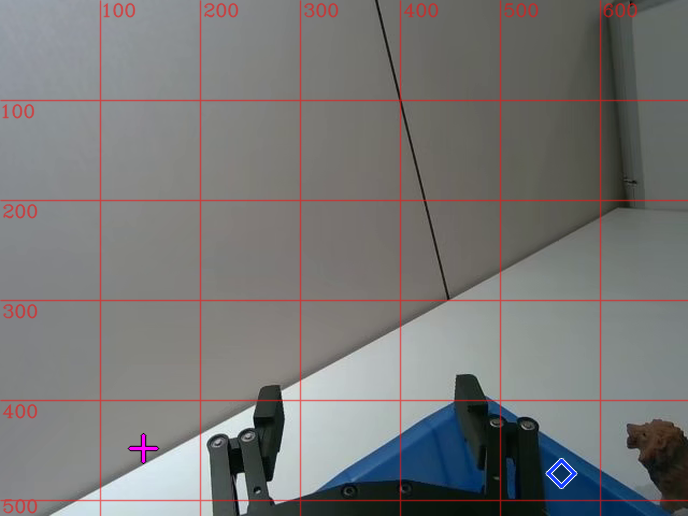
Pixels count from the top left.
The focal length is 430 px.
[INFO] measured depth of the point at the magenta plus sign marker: 48.2 cm
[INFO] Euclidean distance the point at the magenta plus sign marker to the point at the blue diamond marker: 43.6 cm
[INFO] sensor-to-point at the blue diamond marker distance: 26.5 cm
